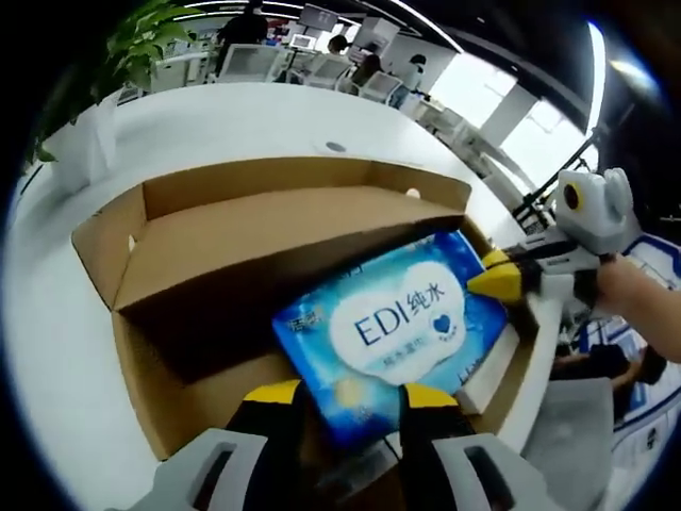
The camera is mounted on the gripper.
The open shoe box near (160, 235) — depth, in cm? 11.4
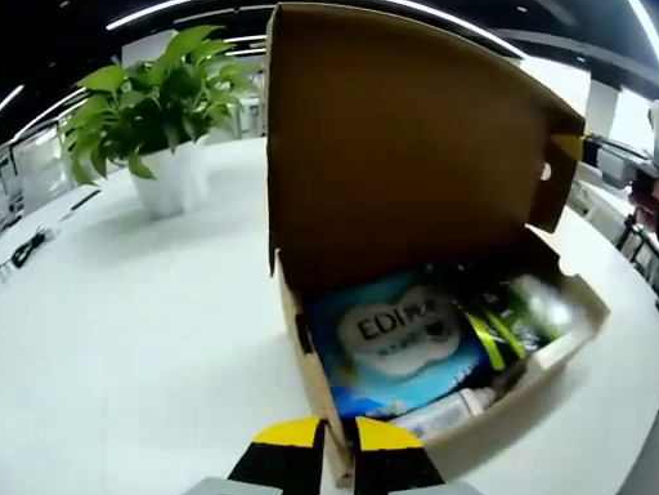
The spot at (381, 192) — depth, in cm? 19.7
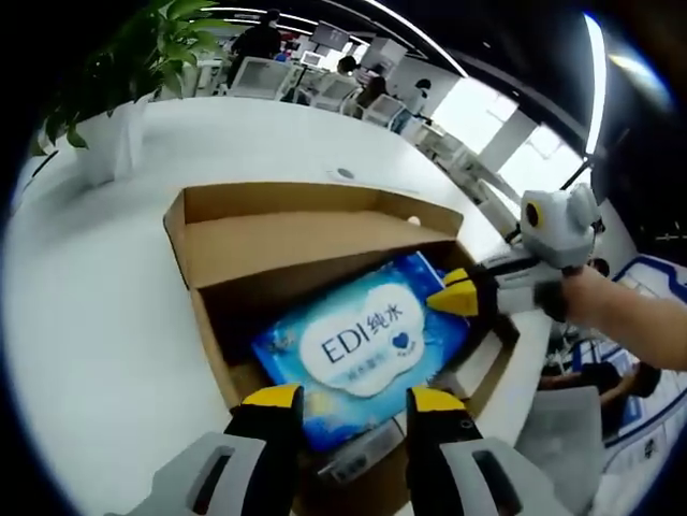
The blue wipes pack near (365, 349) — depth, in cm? 16.1
